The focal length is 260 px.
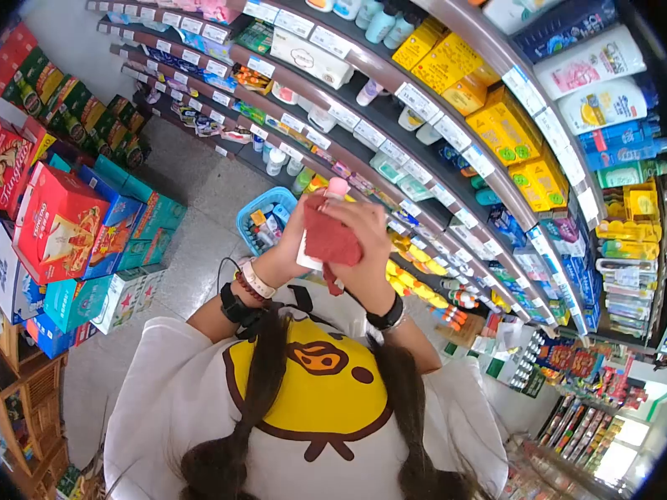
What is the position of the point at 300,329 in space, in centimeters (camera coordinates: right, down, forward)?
(-4.5, 11.1, 34.4)

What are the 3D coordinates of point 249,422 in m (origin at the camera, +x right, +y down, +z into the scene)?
(-0.070, 0.146, 0.173)

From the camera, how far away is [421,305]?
1797 millimetres

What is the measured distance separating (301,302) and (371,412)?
1.032ft

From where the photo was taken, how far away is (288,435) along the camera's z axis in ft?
0.548

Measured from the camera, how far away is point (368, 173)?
84.5 centimetres

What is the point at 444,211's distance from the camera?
879mm

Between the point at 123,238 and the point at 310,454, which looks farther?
the point at 123,238

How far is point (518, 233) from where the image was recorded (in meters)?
0.690

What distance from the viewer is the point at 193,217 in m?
1.323

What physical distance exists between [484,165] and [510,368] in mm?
1416

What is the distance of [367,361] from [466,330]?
5.142 feet

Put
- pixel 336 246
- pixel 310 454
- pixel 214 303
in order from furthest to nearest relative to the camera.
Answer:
pixel 214 303 → pixel 336 246 → pixel 310 454

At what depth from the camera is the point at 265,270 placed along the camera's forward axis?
339 millimetres

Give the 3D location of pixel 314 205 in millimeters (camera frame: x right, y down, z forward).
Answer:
(-23, -52, 299)

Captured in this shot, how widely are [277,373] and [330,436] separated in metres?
0.089

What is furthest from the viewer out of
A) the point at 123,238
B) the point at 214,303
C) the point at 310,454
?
the point at 123,238

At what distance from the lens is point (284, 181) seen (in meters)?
1.361

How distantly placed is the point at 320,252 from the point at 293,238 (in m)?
0.068

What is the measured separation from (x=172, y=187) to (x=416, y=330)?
1464mm

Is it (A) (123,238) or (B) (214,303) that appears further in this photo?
(A) (123,238)

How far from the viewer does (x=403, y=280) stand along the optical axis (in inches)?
60.98
